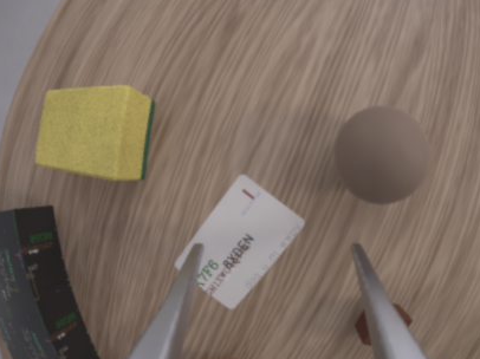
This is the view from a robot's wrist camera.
Compute the x-y correction (tool frame, no approach) needed to point the gripper at the sponge at (96, 132).
(a) right by 12 centimetres, then up by 6 centimetres
(b) left by 12 centimetres, then up by 6 centimetres
(c) left by 12 centimetres, then down by 6 centimetres
(d) right by 12 centimetres, then down by 6 centimetres
Answer: b
To point the jaws dead-on at the ball at (382, 155), how much should they move horizontally and vertically in the end effector's frame?
(a) left by 5 centimetres, then up by 6 centimetres
(b) right by 5 centimetres, then up by 6 centimetres
(c) right by 5 centimetres, then down by 6 centimetres
(d) left by 5 centimetres, then down by 6 centimetres
Answer: b
How far forward of the tool tip is the sponge at (96, 132), along the tool axis?
(a) 7 centimetres
(b) 5 centimetres
(c) 11 centimetres
(d) 3 centimetres
Answer: d
In the wrist cam view, is the box at (47, 309) up or down from where the gripper points, and by how much?
(a) up by 6 centimetres
(b) down by 6 centimetres
Answer: b
Give the distance from the end effector fingertips to the card at (241, 241).
(a) 8 centimetres
(b) 4 centimetres
Answer: b
what's the side-to-side gap from the fingers to the box at (47, 309)
(a) right by 19 centimetres
(b) left by 19 centimetres
Answer: b
Which side of the fingers is the point at (15, 118) on, and how far over?
(a) right by 30 centimetres
(b) left by 30 centimetres
Answer: b
How far forward until the jaws are level with the point at (429, 182)?
(a) 3 centimetres
(b) 4 centimetres
(c) 6 centimetres
Answer: b
